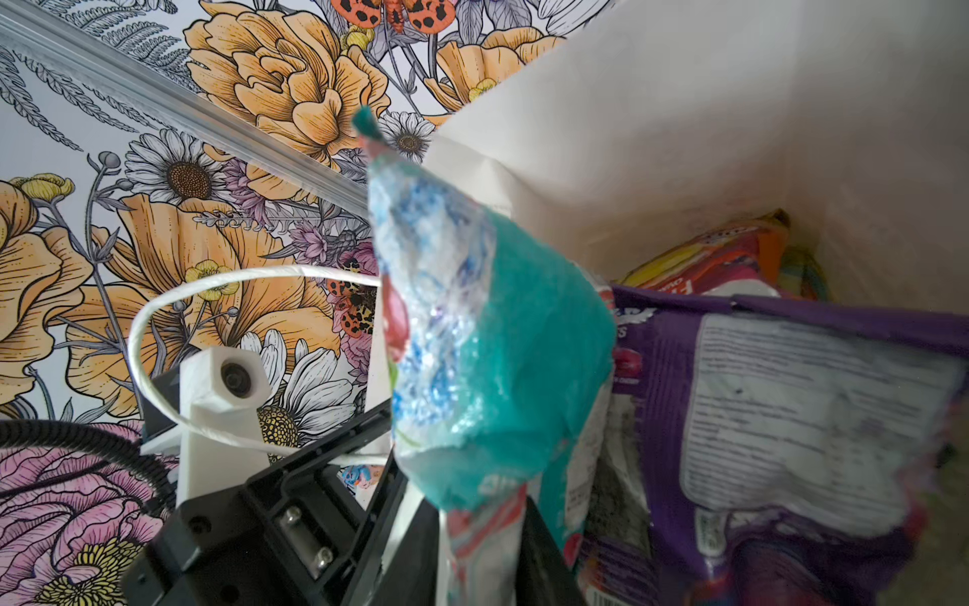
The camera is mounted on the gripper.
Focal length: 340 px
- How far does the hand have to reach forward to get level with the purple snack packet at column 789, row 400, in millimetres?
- 16 millimetres
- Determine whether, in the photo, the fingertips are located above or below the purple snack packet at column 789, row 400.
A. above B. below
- B. below
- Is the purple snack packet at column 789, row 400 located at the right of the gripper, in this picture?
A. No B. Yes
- B. Yes
